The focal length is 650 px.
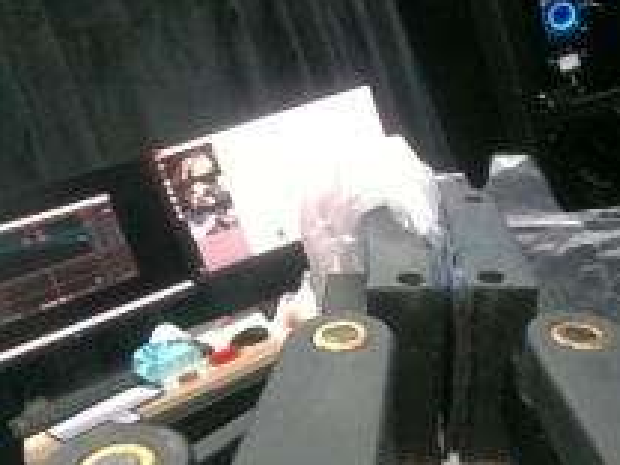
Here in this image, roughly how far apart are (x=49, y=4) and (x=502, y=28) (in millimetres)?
1303

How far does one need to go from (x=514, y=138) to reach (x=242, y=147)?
67.9cm

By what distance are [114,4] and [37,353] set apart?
1.073m

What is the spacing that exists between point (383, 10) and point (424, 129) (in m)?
0.438

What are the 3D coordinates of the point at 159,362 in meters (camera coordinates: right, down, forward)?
(-0.310, 0.273, 1.385)

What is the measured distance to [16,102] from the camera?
6.288 ft

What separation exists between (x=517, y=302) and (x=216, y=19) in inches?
87.35

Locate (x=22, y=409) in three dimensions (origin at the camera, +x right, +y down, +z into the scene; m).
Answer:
(-0.706, 0.443, 1.669)

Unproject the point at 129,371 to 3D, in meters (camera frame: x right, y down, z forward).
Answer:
(-0.408, 0.320, 1.526)

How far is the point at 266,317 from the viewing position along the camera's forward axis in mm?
1595

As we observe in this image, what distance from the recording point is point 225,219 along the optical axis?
1698 millimetres

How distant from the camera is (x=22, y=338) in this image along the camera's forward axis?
59.60 inches

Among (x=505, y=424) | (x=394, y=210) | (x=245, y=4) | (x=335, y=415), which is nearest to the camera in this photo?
(x=335, y=415)

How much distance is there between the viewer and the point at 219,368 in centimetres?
134.0

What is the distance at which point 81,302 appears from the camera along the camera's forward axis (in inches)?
61.95

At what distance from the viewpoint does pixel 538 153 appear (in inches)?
55.97

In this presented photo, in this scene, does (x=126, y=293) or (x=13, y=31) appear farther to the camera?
(x=13, y=31)

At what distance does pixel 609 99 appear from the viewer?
1276 mm

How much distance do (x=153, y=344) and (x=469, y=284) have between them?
1.396m

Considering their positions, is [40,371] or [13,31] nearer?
[40,371]

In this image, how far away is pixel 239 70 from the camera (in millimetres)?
2160

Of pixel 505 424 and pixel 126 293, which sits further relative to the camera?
pixel 126 293

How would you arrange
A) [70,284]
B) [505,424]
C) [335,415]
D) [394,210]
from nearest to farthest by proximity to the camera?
[335,415], [505,424], [394,210], [70,284]
